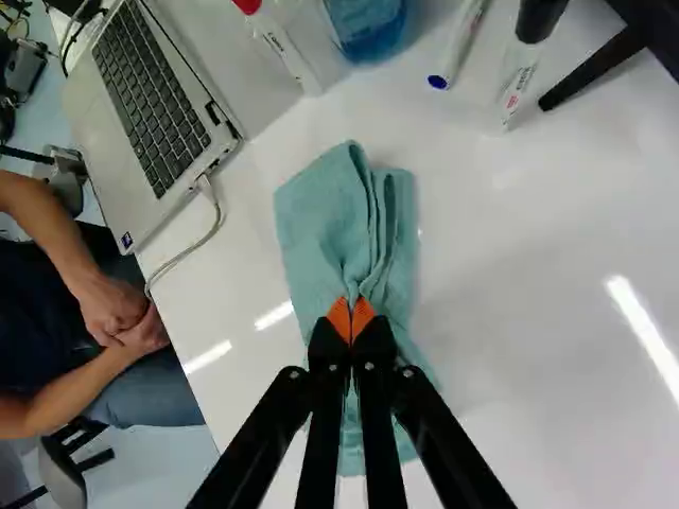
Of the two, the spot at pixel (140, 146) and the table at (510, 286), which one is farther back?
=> The spot at pixel (140, 146)
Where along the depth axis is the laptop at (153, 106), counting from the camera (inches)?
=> 12 inches
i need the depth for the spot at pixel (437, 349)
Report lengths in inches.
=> 8 inches
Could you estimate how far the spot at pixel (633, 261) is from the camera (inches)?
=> 7 inches
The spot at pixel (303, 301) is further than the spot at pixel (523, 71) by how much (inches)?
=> 3 inches
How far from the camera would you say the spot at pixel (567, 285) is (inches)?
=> 7 inches
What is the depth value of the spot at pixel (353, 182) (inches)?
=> 8 inches
